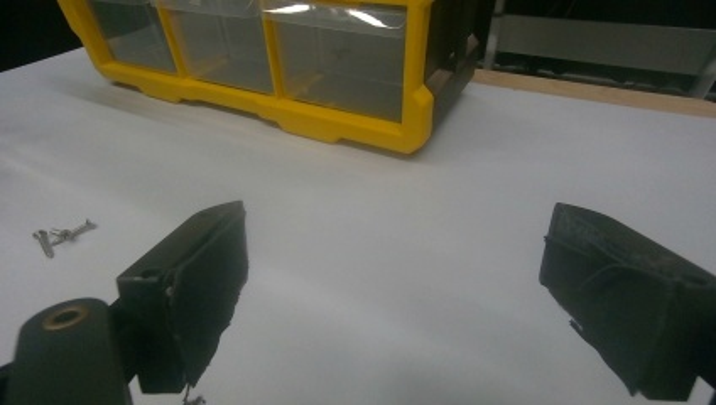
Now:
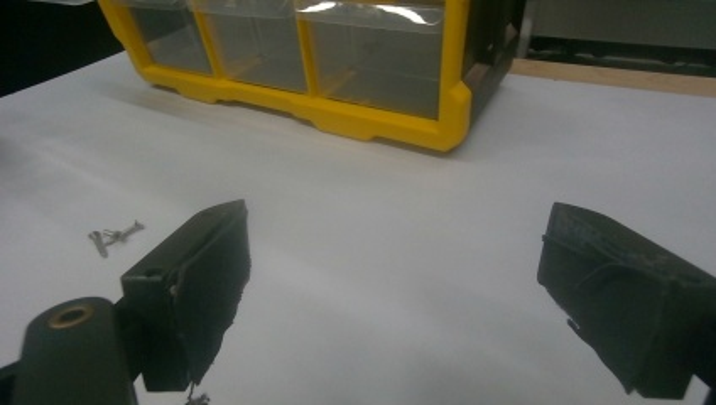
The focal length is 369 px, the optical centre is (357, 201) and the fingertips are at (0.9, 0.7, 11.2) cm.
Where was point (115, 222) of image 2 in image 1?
[64, 220]
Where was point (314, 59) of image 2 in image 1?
[281, 61]
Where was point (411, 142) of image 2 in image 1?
[375, 144]
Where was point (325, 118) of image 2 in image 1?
[291, 120]
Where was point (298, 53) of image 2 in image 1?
[264, 53]
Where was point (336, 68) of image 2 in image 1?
[303, 70]
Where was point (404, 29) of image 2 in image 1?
[368, 32]
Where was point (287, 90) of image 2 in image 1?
[253, 90]
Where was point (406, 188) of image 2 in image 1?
[370, 189]
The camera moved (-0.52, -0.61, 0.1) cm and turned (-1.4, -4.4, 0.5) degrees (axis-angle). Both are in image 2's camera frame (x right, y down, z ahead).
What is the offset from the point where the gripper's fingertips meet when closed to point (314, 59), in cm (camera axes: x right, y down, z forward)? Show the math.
Same point in image 1: (281, 61)
Lens distortion: small
Corrected for the turn = (281, 61) rotated by (1.4, 4.4, -0.5) degrees = (308, 53)
Parallax in x = 308 - 314 = -6 px, too small to triangulate
Depth by eye ~ 29.6 cm
Right of the camera = (x - centre x) * depth / focal length = (314 - 357) * 29.6 / 369 = -3.4 cm
Down from the camera = (y - centre y) * depth / focal length = (59 - 201) * 29.6 / 369 = -11.4 cm
Offset = (right, down, depth) - fingertips = (-3.4, -11.4, 29.6) - (0.9, 0.7, 11.2) = (-4.3, -12.1, 18.4) cm
Between the fingers? no
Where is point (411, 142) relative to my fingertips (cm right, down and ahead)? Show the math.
Same point in image 1: (375, 144)
Lens distortion: small
Corrected for the turn = (375, 144) rotated by (1.4, 4.4, -0.5) degrees = (403, 134)
Parallax in x = 403 - 411 = -8 px, too small to triangulate
Depth by eye ~ 27.8 cm
Right of the camera = (x - centre x) * depth / focal length = (411 - 357) * 27.8 / 369 = 4.1 cm
Down from the camera = (y - centre y) * depth / focal length = (142 - 201) * 27.8 / 369 = -4.4 cm
Offset = (right, down, depth) - fingertips = (4.1, -4.4, 27.8) - (0.9, 0.7, 11.2) = (3.2, -5.1, 16.6) cm
Between the fingers? no
